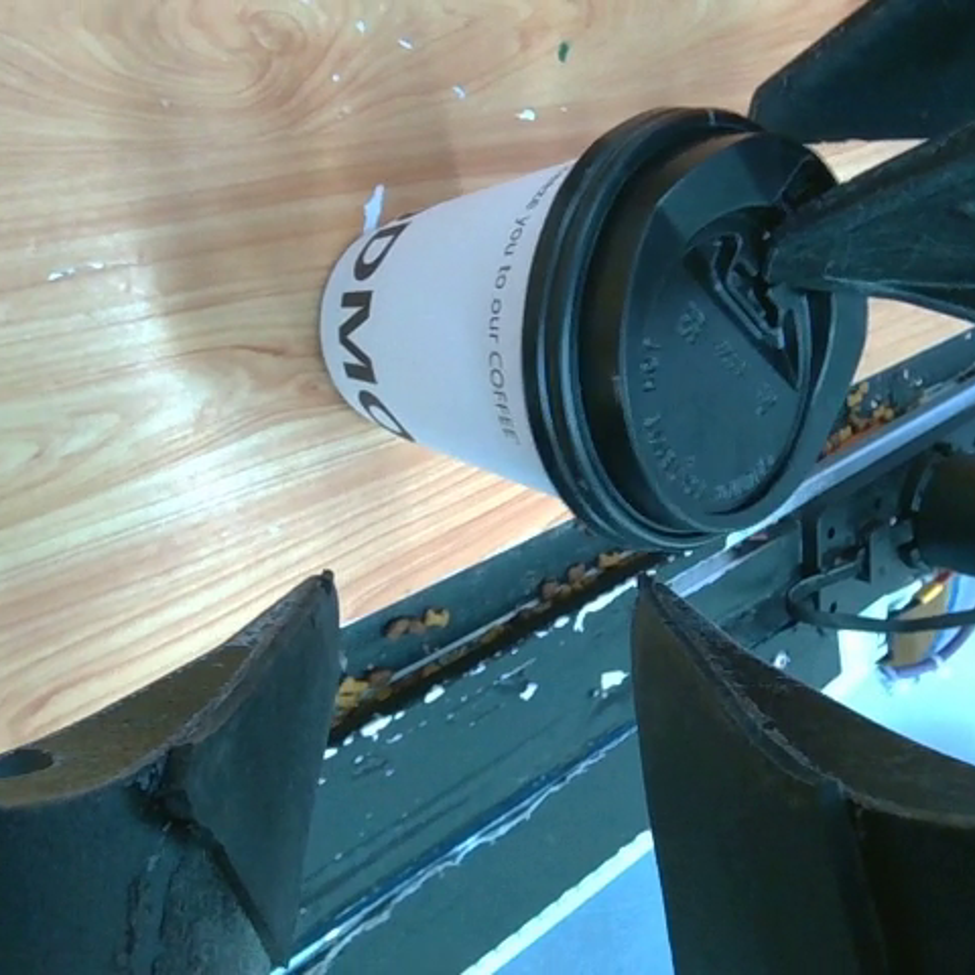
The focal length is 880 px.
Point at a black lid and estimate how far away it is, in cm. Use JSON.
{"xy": [695, 366], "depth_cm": 16.7}
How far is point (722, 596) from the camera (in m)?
0.390
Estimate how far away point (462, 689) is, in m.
0.308
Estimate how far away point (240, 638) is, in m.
0.113
